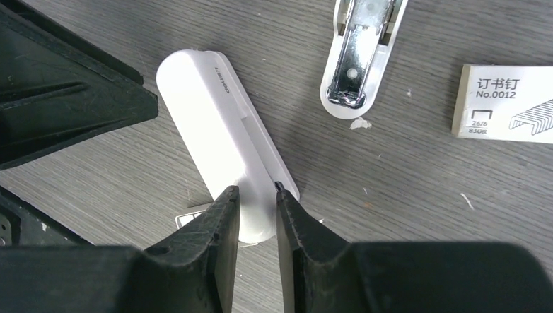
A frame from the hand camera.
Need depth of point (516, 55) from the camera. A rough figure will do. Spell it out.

one hundred thirty-two millimetres

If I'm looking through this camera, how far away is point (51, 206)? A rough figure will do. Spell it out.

two hundred seventy-three millimetres

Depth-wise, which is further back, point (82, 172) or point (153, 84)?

point (82, 172)

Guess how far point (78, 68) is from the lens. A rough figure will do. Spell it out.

one hundred twenty-six millimetres

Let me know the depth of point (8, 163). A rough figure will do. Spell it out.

one hundred sixteen millimetres

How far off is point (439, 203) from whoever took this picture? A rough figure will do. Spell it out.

one hundred fifty-nine millimetres

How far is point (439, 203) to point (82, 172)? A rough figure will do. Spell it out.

two hundred fifty-nine millimetres

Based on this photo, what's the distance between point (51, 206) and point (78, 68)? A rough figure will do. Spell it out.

two hundred ten millimetres

